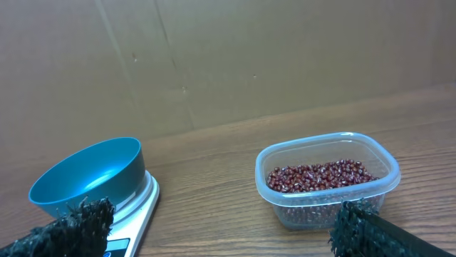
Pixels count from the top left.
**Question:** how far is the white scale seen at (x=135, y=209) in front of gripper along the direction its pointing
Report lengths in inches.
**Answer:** 7.9

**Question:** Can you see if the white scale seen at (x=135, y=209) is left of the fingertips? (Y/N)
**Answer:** Y

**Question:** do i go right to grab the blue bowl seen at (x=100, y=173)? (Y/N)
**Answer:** N

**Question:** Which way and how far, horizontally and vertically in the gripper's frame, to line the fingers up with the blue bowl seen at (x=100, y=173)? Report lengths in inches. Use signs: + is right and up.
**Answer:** (-9.4, -7.4)

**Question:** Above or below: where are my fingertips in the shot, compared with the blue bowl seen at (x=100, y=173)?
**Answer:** below

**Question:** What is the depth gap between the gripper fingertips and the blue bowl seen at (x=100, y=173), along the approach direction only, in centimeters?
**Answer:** 28.5

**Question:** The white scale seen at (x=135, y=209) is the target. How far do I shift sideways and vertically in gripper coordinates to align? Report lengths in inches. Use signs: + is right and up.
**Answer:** (-5.6, -7.6)

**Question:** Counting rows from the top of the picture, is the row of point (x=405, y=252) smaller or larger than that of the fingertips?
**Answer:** larger

